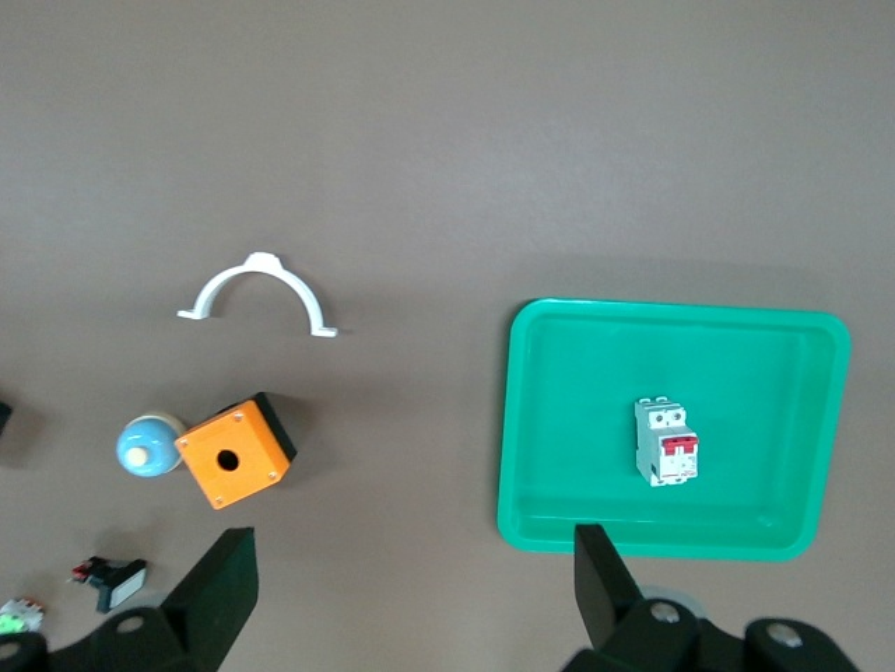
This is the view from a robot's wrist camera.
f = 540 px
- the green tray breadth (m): 0.328
